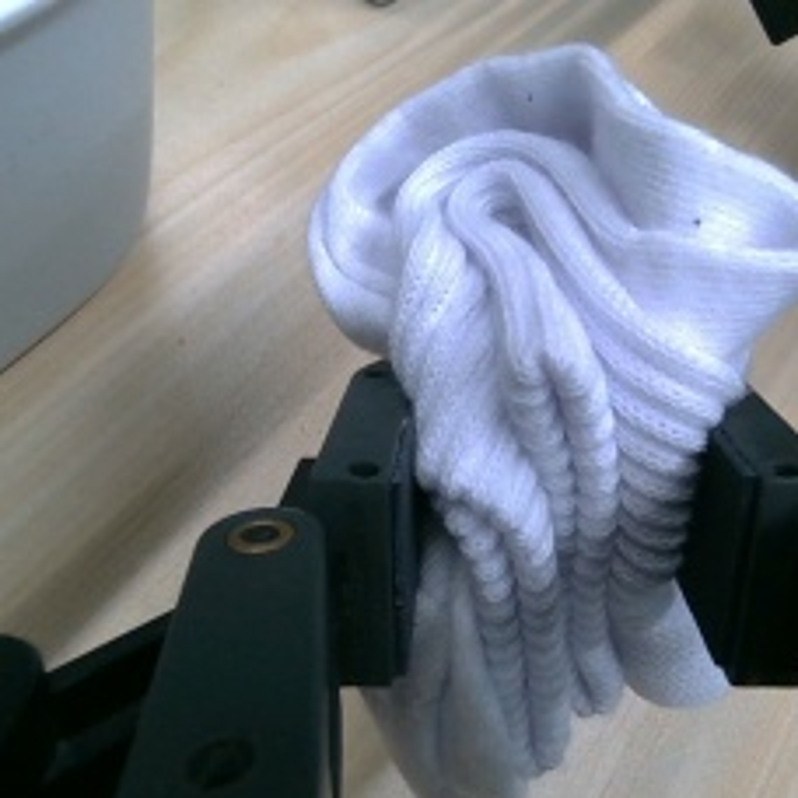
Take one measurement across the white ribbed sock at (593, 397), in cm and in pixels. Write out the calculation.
True size ≈ 8.4 cm
Opposite edges: (549, 49), (630, 684)
Size in pixels = √((630 − 549)² + (684 − 49)²) = 640 px
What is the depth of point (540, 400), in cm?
8.5
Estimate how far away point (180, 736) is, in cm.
5.0
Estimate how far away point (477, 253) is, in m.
0.091
